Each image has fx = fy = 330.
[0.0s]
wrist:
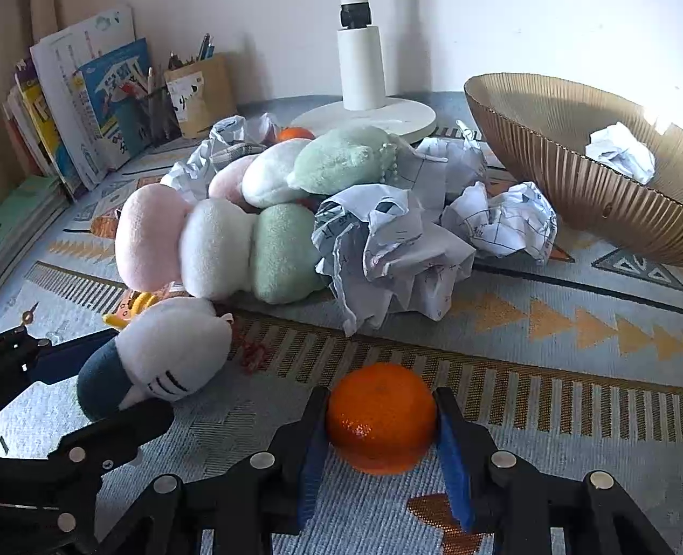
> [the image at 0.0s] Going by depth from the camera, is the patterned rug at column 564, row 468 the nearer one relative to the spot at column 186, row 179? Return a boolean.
true
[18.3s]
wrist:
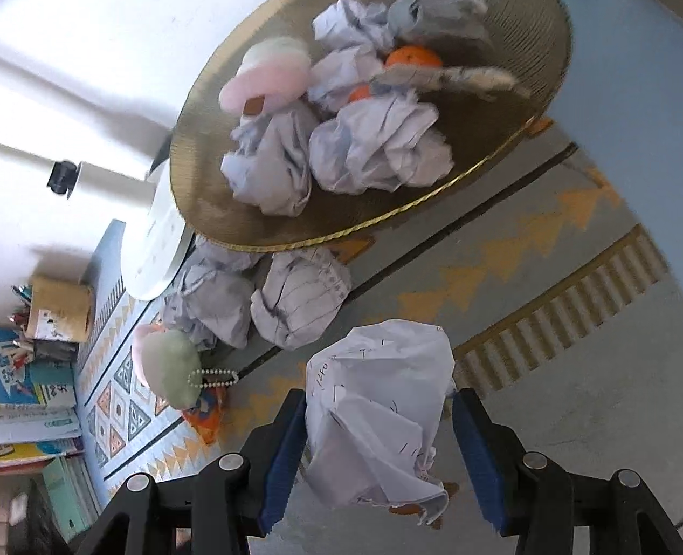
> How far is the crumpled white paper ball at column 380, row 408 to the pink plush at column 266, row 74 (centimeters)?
Straight line: 20.0 centimetres.
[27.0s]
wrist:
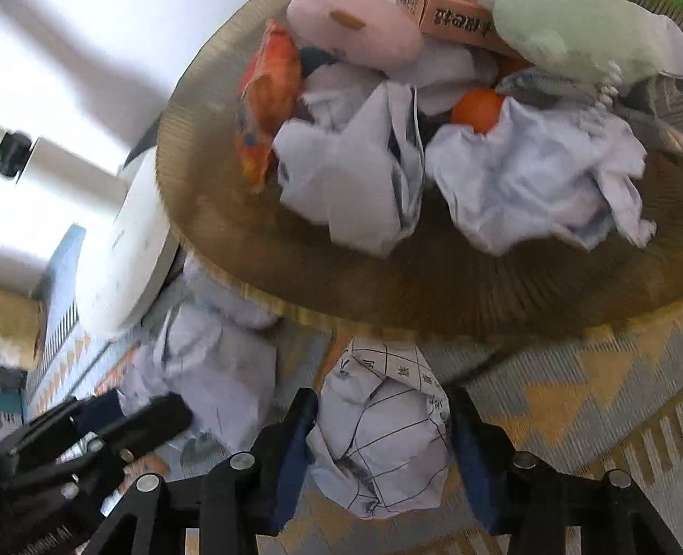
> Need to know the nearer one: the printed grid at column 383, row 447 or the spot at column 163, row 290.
The printed grid at column 383, row 447.
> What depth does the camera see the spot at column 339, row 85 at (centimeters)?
Its depth is about 11.9 centimetres.
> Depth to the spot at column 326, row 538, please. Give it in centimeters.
I'd say 12.2 centimetres.
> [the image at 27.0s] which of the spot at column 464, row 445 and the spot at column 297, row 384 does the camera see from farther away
The spot at column 297, row 384 is farther.
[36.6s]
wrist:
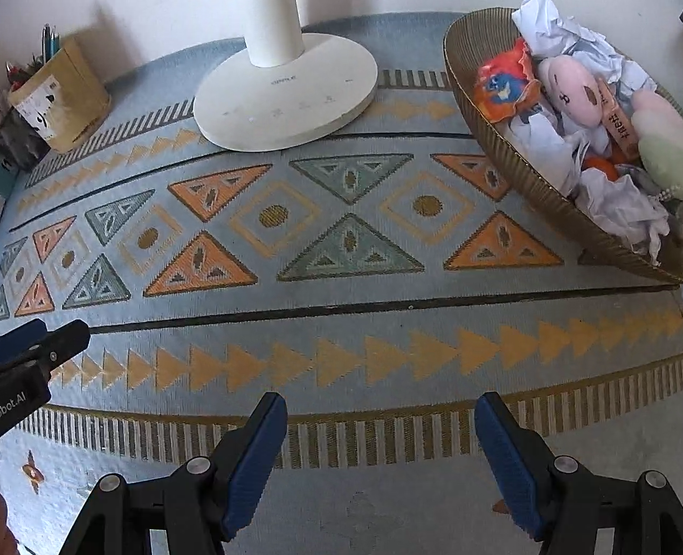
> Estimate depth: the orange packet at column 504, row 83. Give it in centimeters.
The depth is 17.1 centimetres.
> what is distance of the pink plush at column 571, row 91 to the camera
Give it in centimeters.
15.5 centimetres from the camera.
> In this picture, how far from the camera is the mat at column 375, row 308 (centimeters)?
That's 18.8 centimetres.
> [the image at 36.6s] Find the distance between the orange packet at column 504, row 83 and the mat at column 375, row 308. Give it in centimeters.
Roughly 17.0 centimetres.
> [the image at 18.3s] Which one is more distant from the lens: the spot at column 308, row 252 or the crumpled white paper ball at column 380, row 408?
The spot at column 308, row 252, by depth.
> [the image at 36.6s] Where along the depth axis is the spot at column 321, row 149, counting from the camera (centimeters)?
That's 22.7 centimetres.
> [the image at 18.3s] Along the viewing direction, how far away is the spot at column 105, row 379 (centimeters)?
Maybe 38.2 centimetres.
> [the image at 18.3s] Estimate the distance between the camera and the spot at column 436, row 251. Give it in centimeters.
It's 18.3 centimetres away.
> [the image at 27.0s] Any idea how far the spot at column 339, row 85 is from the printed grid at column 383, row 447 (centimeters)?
Estimated: 13.2 centimetres.
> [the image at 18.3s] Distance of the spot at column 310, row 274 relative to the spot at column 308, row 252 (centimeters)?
They're about 1.4 centimetres apart.
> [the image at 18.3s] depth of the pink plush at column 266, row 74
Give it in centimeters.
Somewhere near 18.0 centimetres.
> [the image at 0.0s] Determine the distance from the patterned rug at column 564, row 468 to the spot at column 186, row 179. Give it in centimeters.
roughly 31.0 centimetres
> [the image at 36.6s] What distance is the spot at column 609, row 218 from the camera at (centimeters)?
It's about 15.3 centimetres away.
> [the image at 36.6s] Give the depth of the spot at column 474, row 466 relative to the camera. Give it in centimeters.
Somewhere near 15.1 centimetres.
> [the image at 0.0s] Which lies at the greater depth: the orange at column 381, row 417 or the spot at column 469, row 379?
The spot at column 469, row 379, by depth.
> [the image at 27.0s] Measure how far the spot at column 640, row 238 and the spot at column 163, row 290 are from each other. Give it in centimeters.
Around 25.5 centimetres, point to point.
